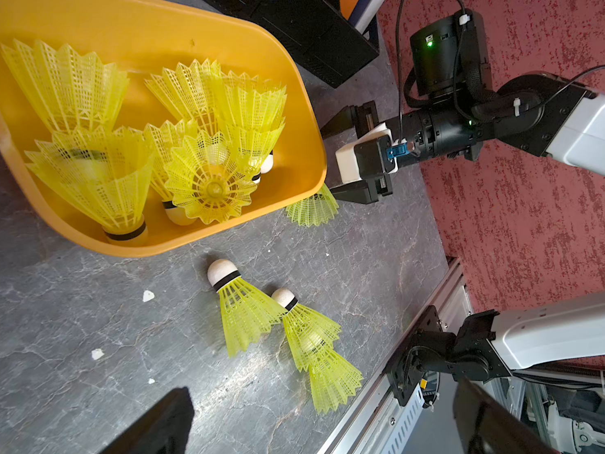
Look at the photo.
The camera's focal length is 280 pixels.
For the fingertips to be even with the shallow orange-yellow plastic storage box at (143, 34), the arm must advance 20.2 cm.
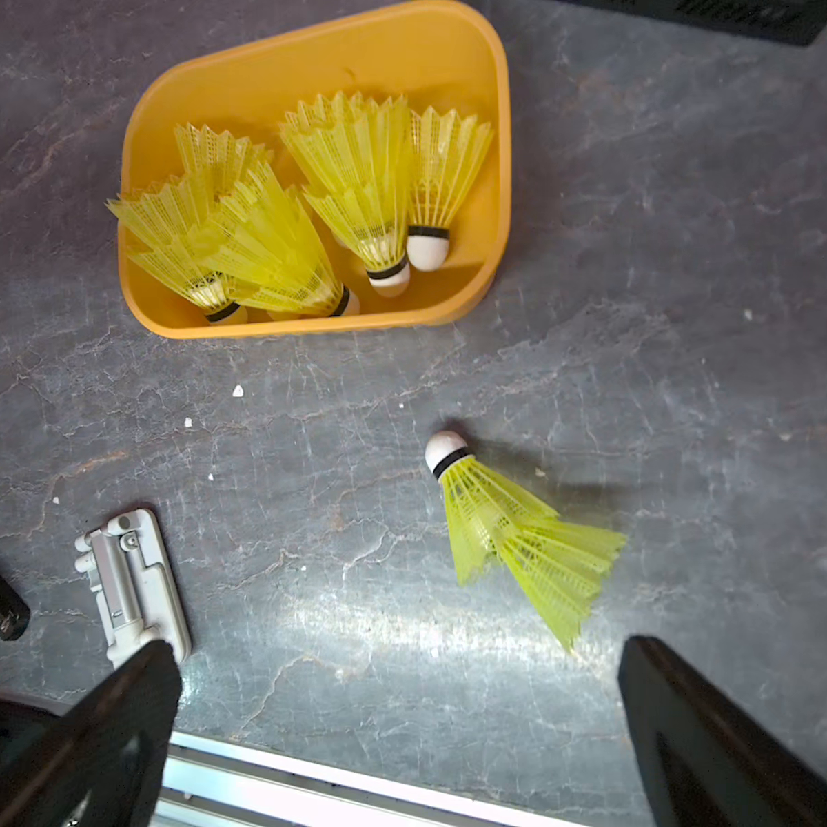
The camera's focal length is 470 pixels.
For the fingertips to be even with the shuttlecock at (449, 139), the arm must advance 22.5 cm.
